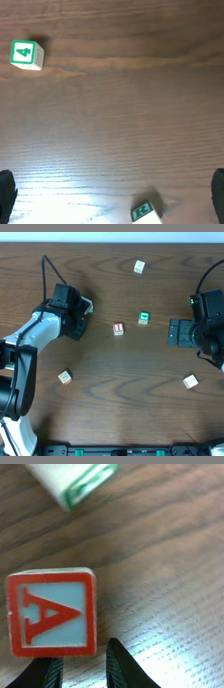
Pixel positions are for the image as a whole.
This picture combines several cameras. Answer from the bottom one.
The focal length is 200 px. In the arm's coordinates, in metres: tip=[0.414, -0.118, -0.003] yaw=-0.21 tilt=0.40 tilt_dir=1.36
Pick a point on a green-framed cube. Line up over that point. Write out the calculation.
Green-framed cube: at (78, 481)
Going straight down, the gripper lands at: (81, 642)
Error right in the picture: about -0.002 m
Error up in the picture: about 0.067 m
Picture right, in the arm's axes = (cos(yaw), sin(yaw)) = (cos(-0.21), sin(-0.21)) = (0.978, -0.208)
Picture up, in the arm's axes = (-sin(yaw), cos(yaw)) = (0.208, 0.978)
Move = error right * picture right + error up * picture up = -0.002 * (0.978, -0.208) + 0.067 * (0.208, 0.978) = (0.012, 0.066) m
New position = tip + move = (0.414, -0.118) + (0.012, 0.066) = (0.426, -0.052) m
Length of the move = sqrt(0.012^2 + 0.066^2) = 0.067 m
Lined up before moving (within 0.02 m)? 0.067 >= 0.02, so no
